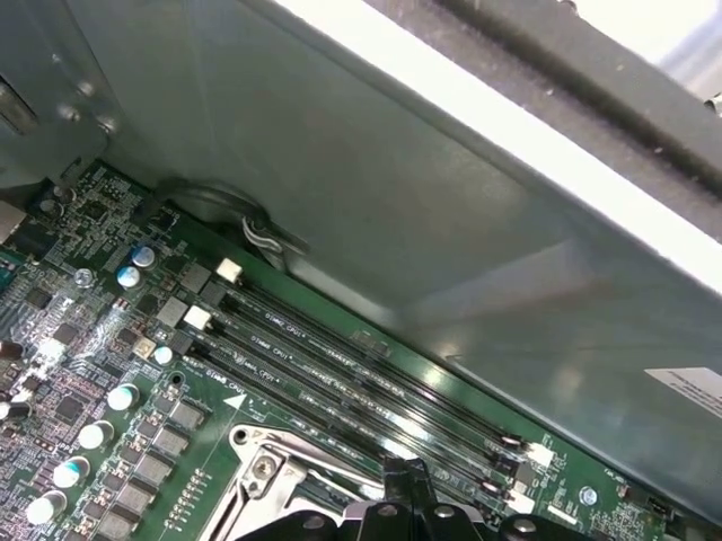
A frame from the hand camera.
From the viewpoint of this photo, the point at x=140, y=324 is one hundred sixty-eight millimetres away.
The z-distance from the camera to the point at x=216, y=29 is seventy-three millimetres.
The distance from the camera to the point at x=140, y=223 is one hundred seventy-six millimetres.
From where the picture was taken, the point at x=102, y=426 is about one hundred fifty-four millimetres away.
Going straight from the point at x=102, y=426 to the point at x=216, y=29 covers one hundred forty millimetres.
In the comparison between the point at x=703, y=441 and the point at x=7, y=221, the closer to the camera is the point at x=703, y=441.
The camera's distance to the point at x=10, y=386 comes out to one hundred fifty-five millimetres.
